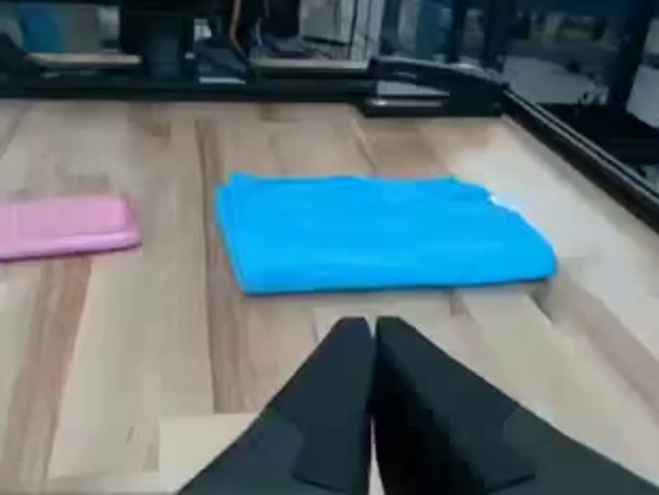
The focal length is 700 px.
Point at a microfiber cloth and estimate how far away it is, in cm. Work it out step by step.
Location: (376, 231)
Edge pixels: (220, 232), (540, 232)
Span in pixels = 540 - 220 = 320 px
True span ≈ 21.2 cm
Depth = focal length * true span / span in pixels = 700 * 21.2 / 320 = 46.4 cm
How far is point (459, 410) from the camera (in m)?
0.073
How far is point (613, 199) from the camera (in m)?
0.562
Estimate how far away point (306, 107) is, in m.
0.724
